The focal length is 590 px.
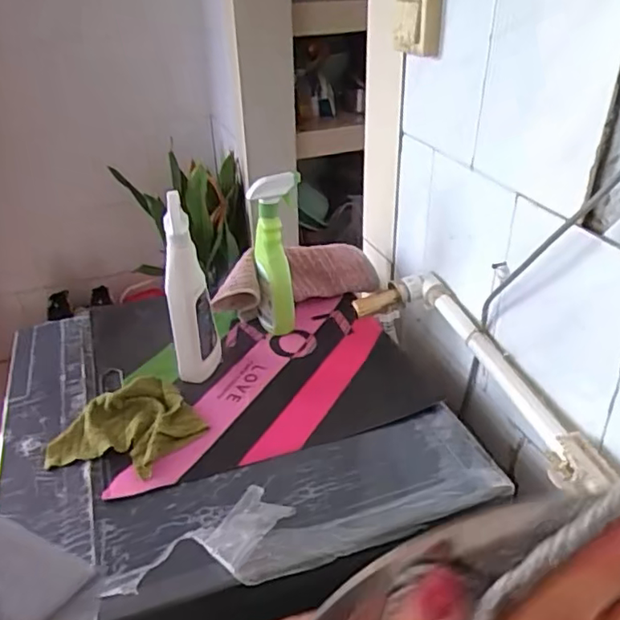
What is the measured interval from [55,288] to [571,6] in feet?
6.25

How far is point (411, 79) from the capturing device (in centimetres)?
82.1

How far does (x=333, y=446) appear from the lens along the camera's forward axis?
73.1 cm

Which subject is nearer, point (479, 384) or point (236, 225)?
point (479, 384)

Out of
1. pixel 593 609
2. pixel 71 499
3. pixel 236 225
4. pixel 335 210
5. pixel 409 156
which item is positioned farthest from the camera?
pixel 335 210

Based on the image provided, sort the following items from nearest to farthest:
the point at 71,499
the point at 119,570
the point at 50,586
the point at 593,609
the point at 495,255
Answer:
the point at 593,609
the point at 50,586
the point at 119,570
the point at 71,499
the point at 495,255

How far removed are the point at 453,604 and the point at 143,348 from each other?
75.0 centimetres

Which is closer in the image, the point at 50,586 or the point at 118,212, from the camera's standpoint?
the point at 50,586

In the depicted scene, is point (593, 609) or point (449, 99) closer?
point (593, 609)

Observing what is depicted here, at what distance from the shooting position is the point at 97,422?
753 millimetres

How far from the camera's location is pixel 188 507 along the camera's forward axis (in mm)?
661

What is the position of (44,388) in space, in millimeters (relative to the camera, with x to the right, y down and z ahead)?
(-368, 108, 817)

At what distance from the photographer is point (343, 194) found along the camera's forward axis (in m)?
2.10

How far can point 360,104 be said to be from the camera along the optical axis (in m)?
1.83

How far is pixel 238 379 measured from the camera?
83.9 centimetres

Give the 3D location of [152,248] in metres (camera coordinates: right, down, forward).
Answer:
(-0.519, -0.202, 1.941)

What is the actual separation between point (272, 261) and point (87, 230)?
1.42 meters

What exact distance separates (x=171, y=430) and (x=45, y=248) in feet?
5.33

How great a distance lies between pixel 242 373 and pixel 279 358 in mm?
62

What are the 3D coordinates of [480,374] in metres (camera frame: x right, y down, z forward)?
(0.237, 0.090, 0.818)

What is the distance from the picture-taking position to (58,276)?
2085 millimetres

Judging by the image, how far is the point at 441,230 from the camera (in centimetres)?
85.7

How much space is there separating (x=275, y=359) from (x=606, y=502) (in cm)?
71.3
